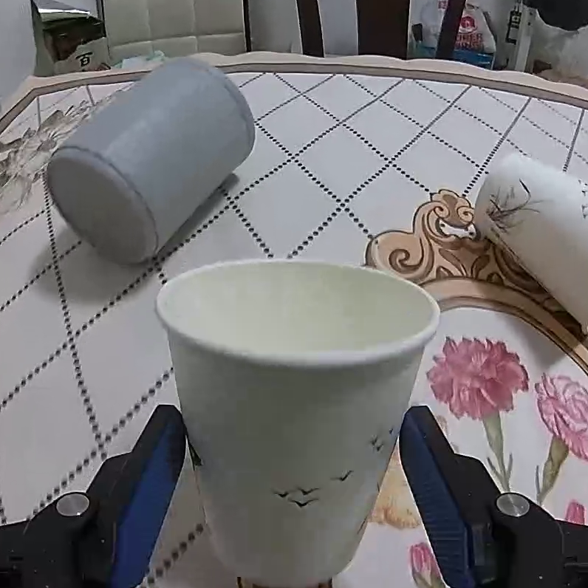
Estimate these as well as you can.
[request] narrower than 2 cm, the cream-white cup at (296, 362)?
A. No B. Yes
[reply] A
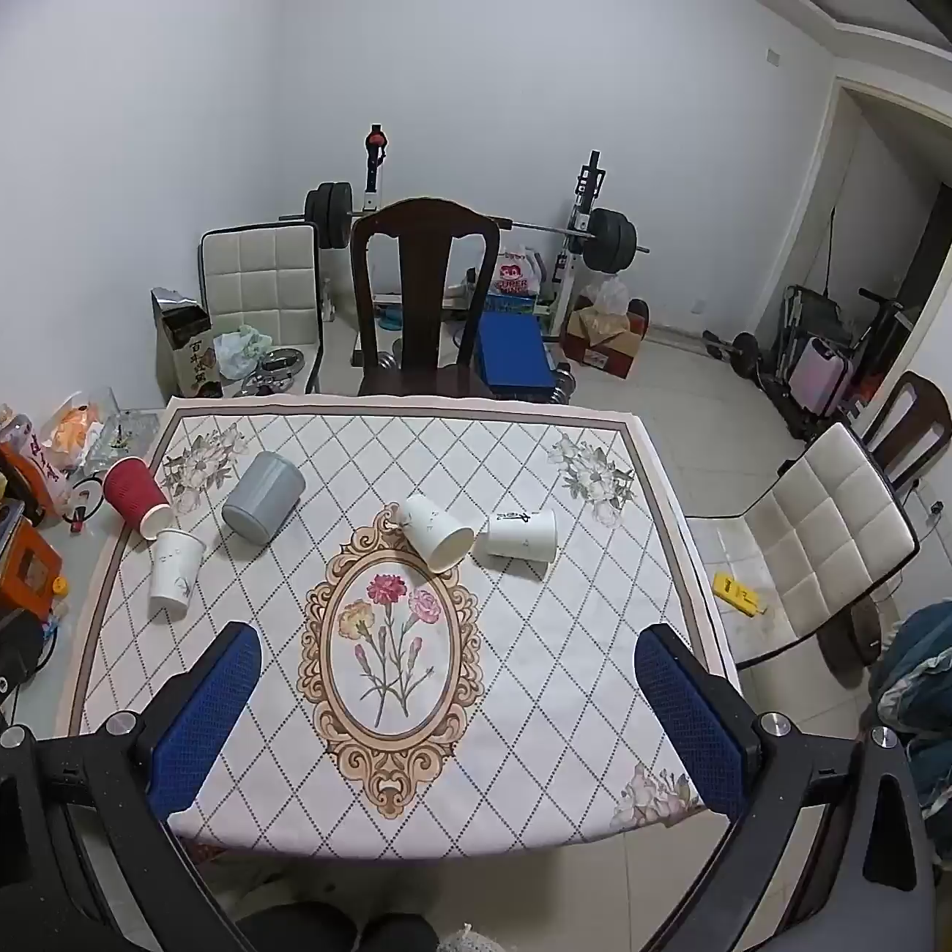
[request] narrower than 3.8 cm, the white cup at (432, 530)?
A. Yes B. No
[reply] B
